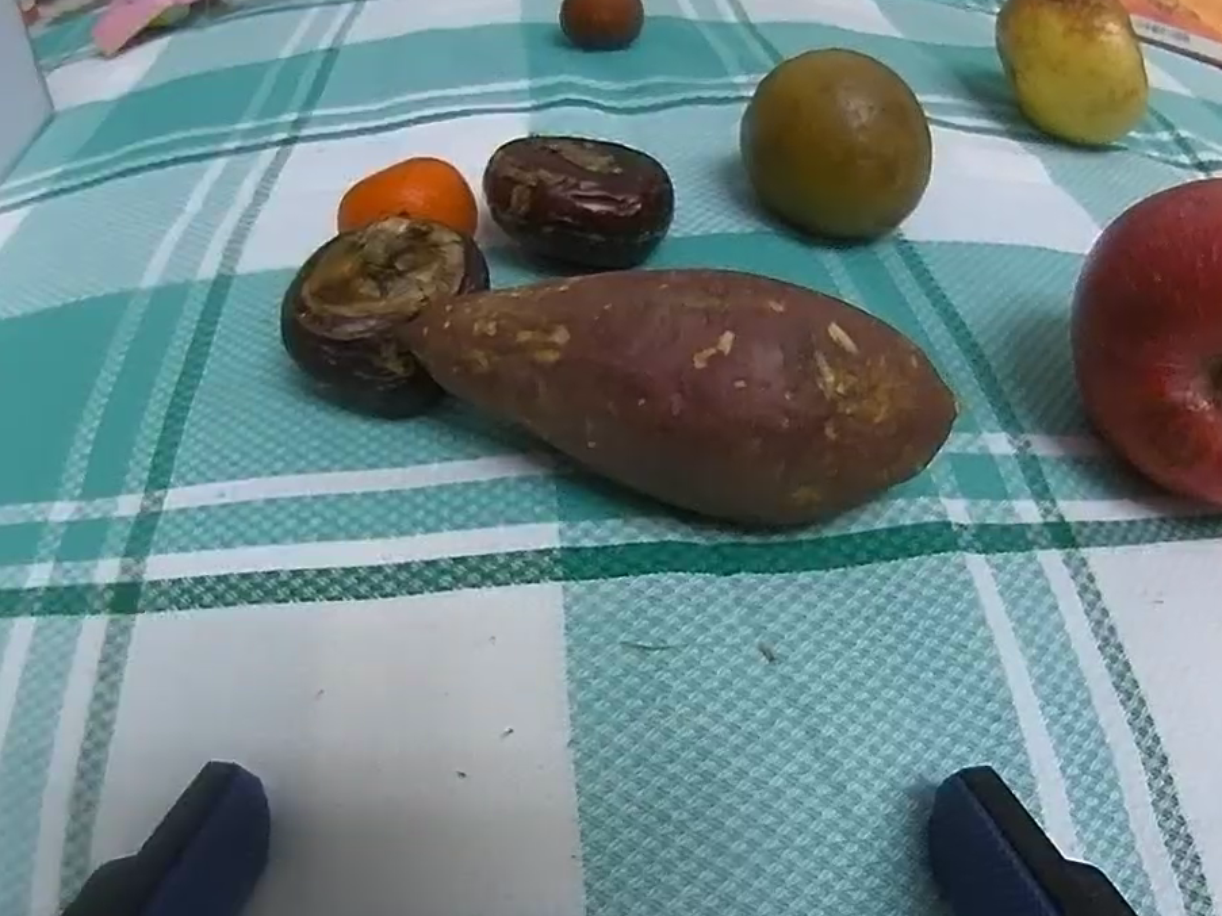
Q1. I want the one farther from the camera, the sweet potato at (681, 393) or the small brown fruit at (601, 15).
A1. Comparing the small brown fruit at (601, 15) and the sweet potato at (681, 393), the more distant object is the small brown fruit.

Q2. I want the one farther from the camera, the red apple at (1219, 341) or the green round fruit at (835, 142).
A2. Comparing the green round fruit at (835, 142) and the red apple at (1219, 341), the more distant object is the green round fruit.

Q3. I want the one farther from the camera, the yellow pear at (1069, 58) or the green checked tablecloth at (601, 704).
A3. Comparing the green checked tablecloth at (601, 704) and the yellow pear at (1069, 58), the more distant object is the yellow pear.

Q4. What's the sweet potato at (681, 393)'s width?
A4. In reality, the sweet potato at (681, 393) is 37 mm wide.

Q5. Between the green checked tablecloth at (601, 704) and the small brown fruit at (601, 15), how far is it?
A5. The green checked tablecloth at (601, 704) lies at a distance from the small brown fruit at (601, 15) of about 259 mm.

